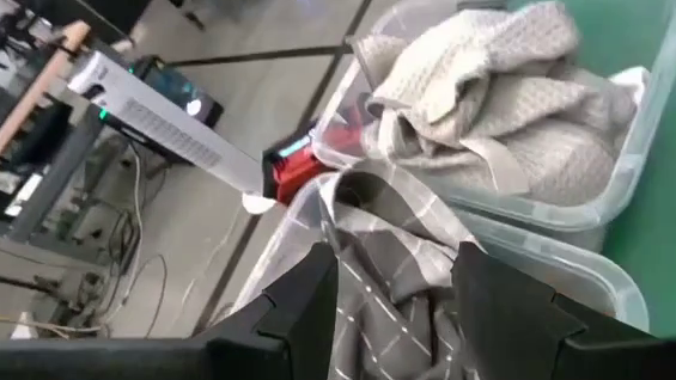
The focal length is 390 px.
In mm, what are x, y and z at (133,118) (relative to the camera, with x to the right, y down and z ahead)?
(-765, -267, 1490)

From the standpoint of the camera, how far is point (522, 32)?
0.271 metres

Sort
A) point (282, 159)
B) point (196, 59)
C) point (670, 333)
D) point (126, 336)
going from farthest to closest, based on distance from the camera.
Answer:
point (196, 59), point (126, 336), point (282, 159), point (670, 333)

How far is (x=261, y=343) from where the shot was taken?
0.056 meters

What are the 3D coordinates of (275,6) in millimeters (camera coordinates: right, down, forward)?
(-459, -1365, 2917)

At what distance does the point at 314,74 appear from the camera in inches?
86.78

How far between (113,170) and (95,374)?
311.5 centimetres

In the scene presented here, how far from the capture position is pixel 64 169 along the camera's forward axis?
90.07 inches

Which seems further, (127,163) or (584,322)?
(127,163)

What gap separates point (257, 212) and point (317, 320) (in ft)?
6.118

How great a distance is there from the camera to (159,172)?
2.700m

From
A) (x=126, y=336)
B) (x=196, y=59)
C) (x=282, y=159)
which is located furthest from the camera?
(x=196, y=59)

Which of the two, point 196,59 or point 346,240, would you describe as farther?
point 196,59

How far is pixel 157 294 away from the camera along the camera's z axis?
6.830 ft

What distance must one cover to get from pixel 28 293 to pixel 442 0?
10.341 ft

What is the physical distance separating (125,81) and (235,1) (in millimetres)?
2279

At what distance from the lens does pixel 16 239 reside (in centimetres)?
220.8

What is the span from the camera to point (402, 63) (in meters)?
0.327

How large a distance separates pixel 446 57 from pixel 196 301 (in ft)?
6.118

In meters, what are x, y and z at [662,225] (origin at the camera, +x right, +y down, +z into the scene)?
(0.272, 0.030, 0.307)

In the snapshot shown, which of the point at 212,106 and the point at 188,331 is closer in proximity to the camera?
the point at 188,331

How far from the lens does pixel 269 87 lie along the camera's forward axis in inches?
95.13

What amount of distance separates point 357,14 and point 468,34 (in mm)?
2149
